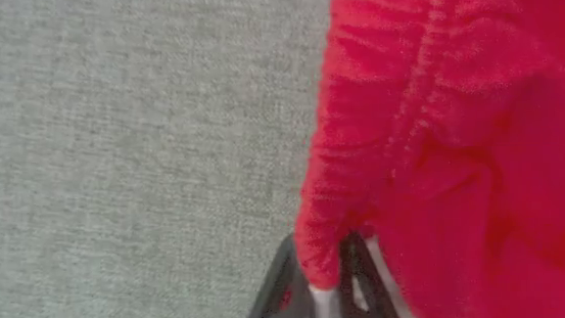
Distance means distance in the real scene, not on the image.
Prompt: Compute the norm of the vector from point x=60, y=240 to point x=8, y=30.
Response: Around 5.7 centimeters.

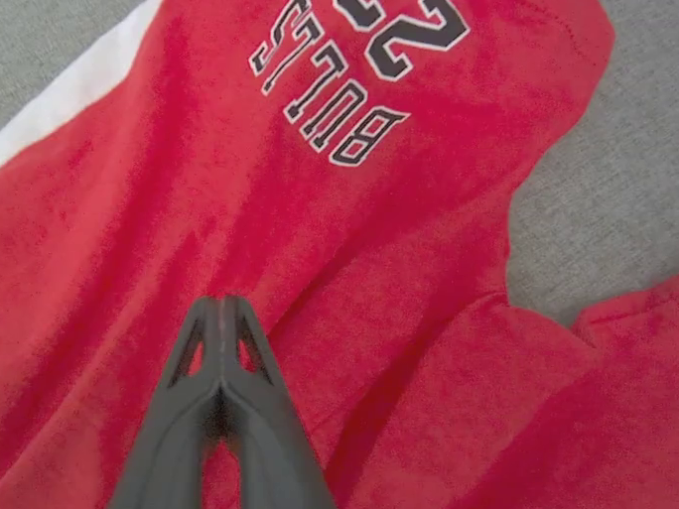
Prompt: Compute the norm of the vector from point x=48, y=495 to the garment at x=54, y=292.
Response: Around 5.3 centimeters.

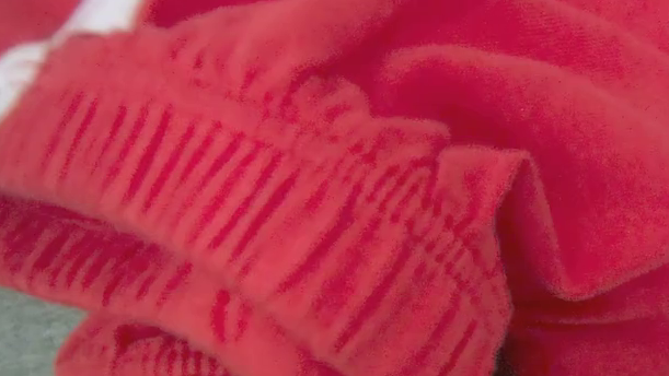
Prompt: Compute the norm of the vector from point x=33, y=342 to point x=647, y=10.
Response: Around 14.0 centimeters.

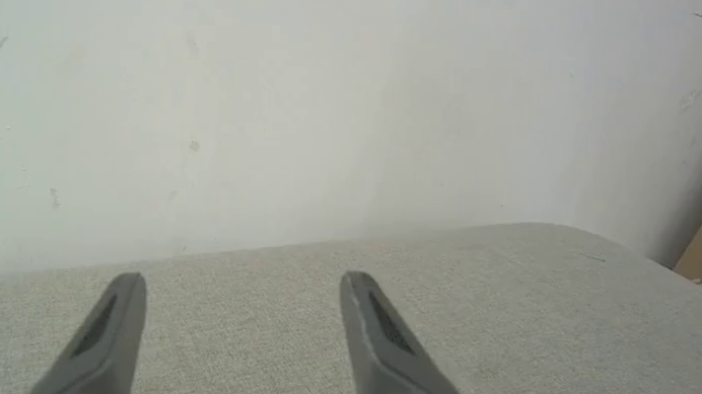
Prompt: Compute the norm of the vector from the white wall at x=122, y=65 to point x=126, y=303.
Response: Around 36.0 centimeters.

